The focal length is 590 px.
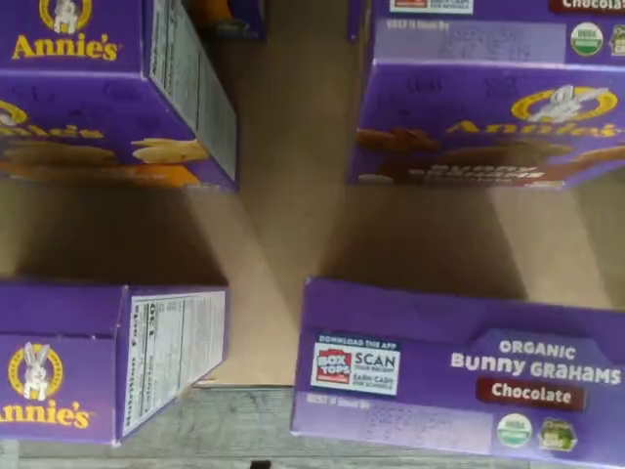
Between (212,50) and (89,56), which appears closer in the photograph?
(89,56)

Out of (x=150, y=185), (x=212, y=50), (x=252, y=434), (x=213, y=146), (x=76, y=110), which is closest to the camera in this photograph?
(x=76, y=110)

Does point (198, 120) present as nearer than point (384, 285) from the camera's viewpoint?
Yes

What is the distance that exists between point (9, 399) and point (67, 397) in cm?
1.7

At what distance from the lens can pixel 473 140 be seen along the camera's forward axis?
253 mm

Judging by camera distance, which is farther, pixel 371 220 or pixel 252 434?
pixel 252 434

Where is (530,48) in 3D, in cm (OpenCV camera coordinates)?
(6.4, -6.0, 18.2)

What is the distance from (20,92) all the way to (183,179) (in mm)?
138

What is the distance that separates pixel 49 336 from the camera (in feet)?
0.556

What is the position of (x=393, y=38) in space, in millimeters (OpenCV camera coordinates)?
(22, -63, 182)

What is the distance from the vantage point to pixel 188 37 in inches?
9.25

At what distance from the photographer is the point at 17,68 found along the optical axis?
0.180 metres

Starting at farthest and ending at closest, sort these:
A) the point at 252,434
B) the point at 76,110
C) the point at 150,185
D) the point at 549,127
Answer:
the point at 252,434 → the point at 150,185 → the point at 549,127 → the point at 76,110

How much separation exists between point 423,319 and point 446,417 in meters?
0.028

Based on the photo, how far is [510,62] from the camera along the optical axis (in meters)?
0.182

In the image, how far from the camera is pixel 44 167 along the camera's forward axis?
11.97 inches

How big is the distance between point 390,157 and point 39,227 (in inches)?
8.90

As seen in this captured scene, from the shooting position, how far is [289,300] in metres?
0.370

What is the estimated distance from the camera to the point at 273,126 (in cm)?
37.5

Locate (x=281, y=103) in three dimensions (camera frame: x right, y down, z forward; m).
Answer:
(-0.025, -0.091, 0.376)

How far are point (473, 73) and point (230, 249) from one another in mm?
219

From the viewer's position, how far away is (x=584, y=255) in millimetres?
369

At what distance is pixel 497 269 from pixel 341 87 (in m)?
0.152
